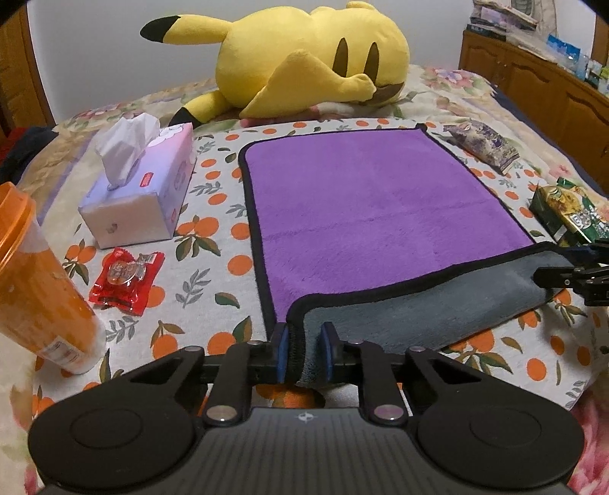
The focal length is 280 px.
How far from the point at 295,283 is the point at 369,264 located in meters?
0.06

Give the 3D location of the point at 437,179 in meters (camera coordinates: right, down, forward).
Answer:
(0.155, -0.101, 0.302)

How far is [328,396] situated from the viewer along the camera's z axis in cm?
15.7

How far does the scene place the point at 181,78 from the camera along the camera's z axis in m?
1.14

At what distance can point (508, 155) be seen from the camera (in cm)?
35.4

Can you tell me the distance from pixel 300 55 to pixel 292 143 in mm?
140

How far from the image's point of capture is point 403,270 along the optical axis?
0.21 meters

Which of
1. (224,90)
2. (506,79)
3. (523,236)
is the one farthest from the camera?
(506,79)

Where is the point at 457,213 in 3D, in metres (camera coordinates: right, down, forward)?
(0.156, -0.052, 0.263)

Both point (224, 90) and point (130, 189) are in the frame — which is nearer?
point (130, 189)

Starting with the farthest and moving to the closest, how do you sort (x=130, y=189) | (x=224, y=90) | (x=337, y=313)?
1. (x=224, y=90)
2. (x=130, y=189)
3. (x=337, y=313)

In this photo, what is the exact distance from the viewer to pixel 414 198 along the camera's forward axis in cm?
27.6

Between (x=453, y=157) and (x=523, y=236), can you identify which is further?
(x=453, y=157)

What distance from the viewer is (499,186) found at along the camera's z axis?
0.31 meters

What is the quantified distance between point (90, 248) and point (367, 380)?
11.45 inches

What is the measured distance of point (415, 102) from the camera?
542 mm

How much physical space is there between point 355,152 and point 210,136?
0.22 metres

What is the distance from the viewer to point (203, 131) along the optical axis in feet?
1.45

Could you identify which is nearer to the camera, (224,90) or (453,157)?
(453,157)

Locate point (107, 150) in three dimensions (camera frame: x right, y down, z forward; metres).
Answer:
(-0.157, -0.089, 0.168)

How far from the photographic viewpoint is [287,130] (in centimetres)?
38.6

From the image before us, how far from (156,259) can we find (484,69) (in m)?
1.88

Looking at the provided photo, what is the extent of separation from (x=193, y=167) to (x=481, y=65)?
1.79 m
